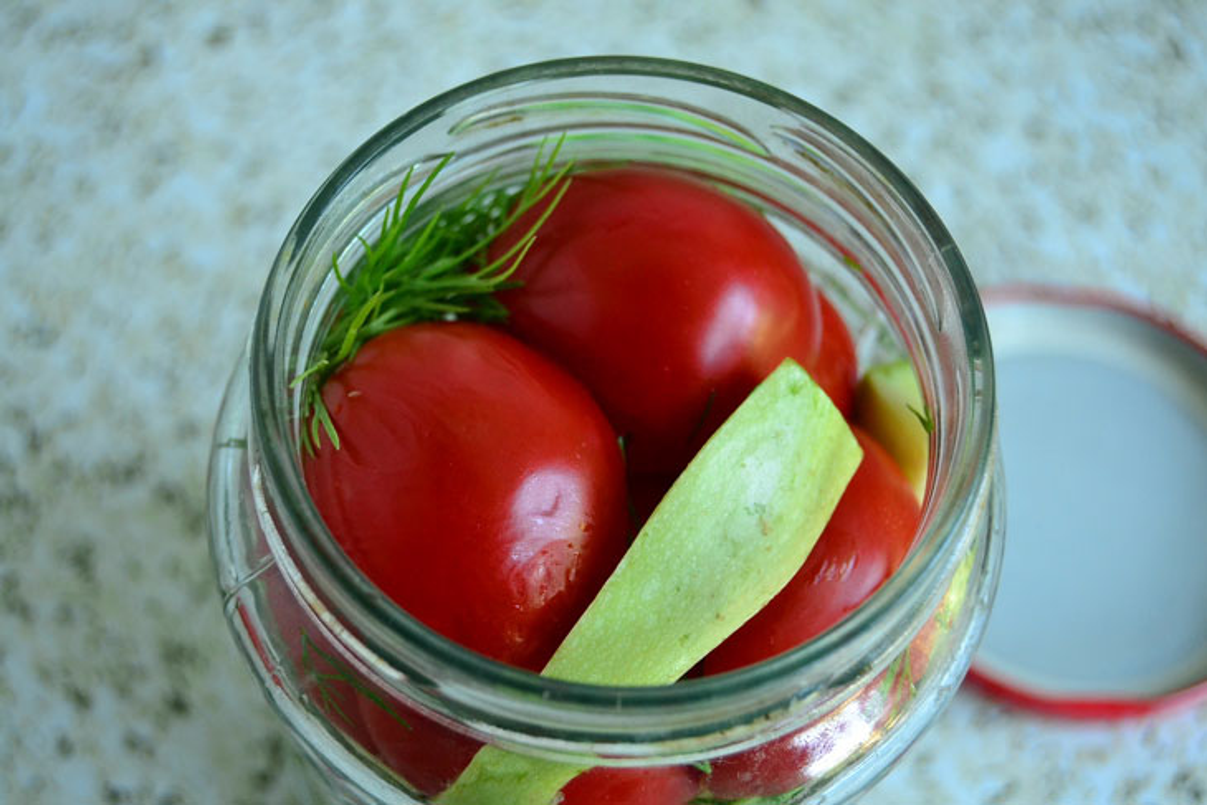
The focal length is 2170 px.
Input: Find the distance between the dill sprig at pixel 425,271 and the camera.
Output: 28 centimetres
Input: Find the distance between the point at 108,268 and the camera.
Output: 36 centimetres
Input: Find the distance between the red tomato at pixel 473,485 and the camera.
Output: 25 centimetres
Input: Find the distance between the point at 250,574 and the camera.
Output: 27 centimetres
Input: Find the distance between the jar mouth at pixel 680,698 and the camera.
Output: 22 centimetres
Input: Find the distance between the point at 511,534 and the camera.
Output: 24 centimetres
